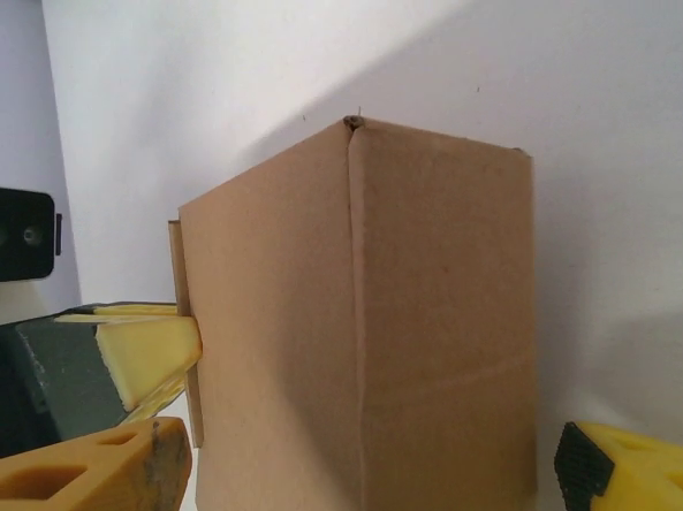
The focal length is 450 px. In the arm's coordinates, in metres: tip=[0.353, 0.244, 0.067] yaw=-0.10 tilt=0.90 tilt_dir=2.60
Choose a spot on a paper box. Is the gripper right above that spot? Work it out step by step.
Paper box: at (438, 322)
Going straight down, the gripper lands at: (375, 446)
Gap right in the image: about 0.018 m
Gap up in the image: about 0.030 m
Image right, in the arm's axes = (cos(yaw), sin(yaw)) = (cos(-0.10), sin(-0.10)) = (0.995, -0.100)
Image up, in the arm's axes = (-sin(yaw), cos(yaw)) = (0.100, 0.995)
Move = gap right * image right + gap up * image up = 0.018 * (0.995, -0.100) + 0.030 * (0.100, 0.995) = (0.021, 0.028) m
Target = tip + move = (0.353, 0.244) + (0.021, 0.028) = (0.374, 0.272) m
Distance to move = sqrt(0.021^2 + 0.028^2) = 0.035 m
Lined up (within 0.02 m)? 0.035 >= 0.02, so no
